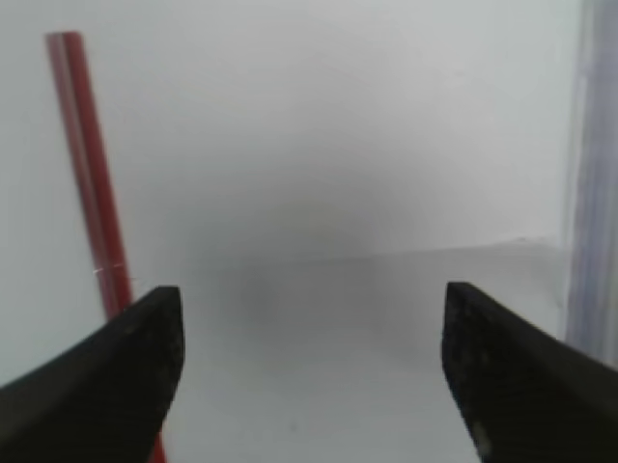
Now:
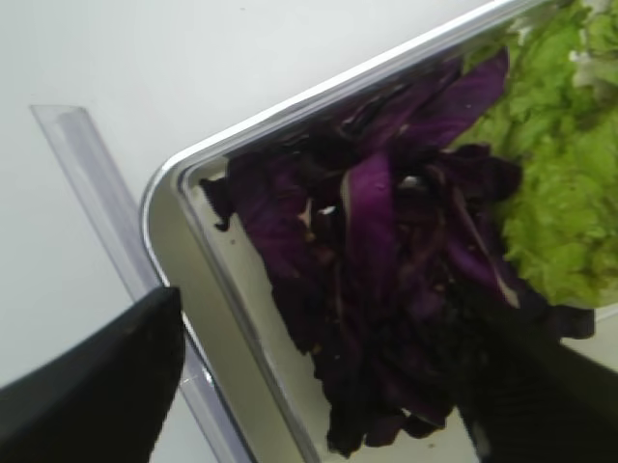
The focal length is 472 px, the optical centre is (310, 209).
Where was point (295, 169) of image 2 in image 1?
out of view
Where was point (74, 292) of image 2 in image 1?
[494, 157]
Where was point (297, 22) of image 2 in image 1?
out of view
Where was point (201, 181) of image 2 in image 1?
out of view
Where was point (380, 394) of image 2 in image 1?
out of view
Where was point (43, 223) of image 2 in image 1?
[507, 53]
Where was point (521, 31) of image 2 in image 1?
out of view
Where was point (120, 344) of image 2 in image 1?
on the gripper
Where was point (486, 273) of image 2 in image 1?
out of view
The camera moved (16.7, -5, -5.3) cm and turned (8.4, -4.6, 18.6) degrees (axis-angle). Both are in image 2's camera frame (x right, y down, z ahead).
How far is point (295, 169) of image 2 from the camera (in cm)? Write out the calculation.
Match in image 1: out of view, so can't triangulate
Depth ≈ 17.7 cm
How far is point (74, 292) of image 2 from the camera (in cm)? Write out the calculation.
Match in image 1: (494, 157)
Lens distortion: small
Without the rotation = (494, 157) rotated by (-8.4, 4.6, -18.6) degrees = (520, 162)
Disparity in x = 520 − 74 = 446 px
Pixels from centre = 520 − 310 = 210 px
Depth = (focal length × move right − pixels from centre × move ahead) / disparity = (472 × 16.7 − 210 × (-5.3)) / 446 = (7882.4 − (-1113)) / 446 = 8995.4 / 446 = 20.2 cm
